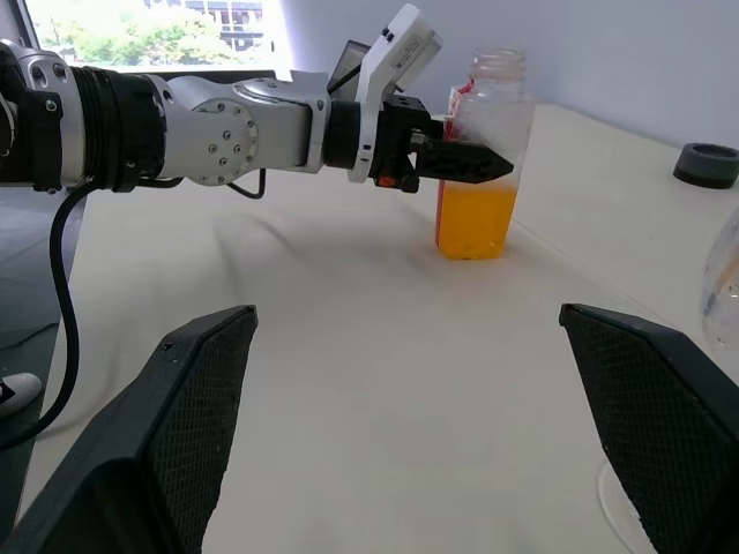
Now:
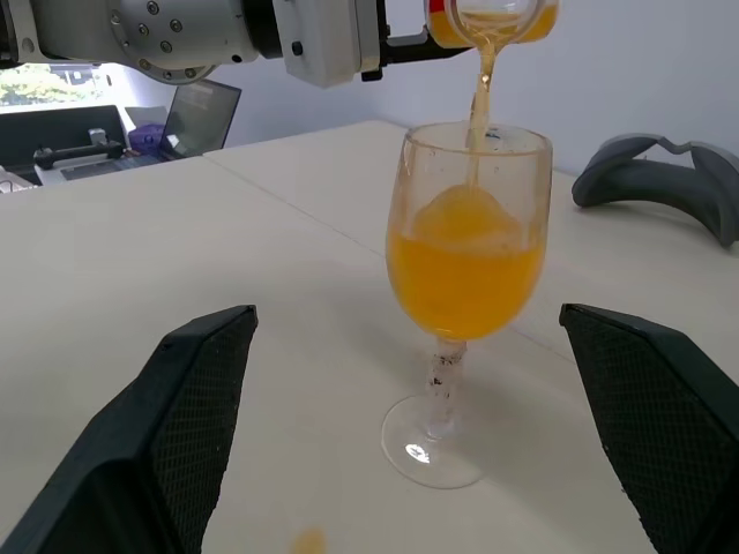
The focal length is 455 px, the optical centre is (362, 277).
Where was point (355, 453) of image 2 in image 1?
[516, 475]
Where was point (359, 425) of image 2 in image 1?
[521, 444]
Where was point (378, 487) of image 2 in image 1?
[543, 524]
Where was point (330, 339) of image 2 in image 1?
[489, 338]
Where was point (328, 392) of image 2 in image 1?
[486, 398]
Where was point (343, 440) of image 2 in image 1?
[502, 457]
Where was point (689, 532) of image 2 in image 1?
on the gripper
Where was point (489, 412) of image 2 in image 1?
hidden
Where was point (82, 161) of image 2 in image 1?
hidden
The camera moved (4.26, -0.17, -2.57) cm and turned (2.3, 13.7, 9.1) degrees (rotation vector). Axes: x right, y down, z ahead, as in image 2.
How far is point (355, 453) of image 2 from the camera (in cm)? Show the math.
In image 1: (516, 475)
Lens distortion: small
Corrected for the turn = (516, 475) rotated by (-2.3, -13.7, -9.1) degrees = (433, 467)
Disparity in x = 433 - 355 = 78 px
Pixels from centre = 433 - 362 = 71 px
Depth = (focal length * move right - pixels from centre * move ahead) / disparity = (455 * 4.26 - 71 * (-2.57)) / 78 = (1938.3 - (-182.47)) / 78 = 2120.77 / 78 = 27.2 cm
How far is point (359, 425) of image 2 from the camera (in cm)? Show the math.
In image 1: (521, 444)
Lens distortion: small
Corrected for the turn = (521, 444) rotated by (-2.3, -13.7, -9.1) degrees = (432, 437)
Disparity in x = 432 - 359 = 73 px
Pixels from centre = 432 - 362 = 70 px
Depth = (focal length * move right - pixels from centre * move ahead) / disparity = (455 * 4.26 - 70 * (-2.57)) / 73 = (1938.3 - (-179.9)) / 73 = 2118.2 / 73 = 29.0 cm
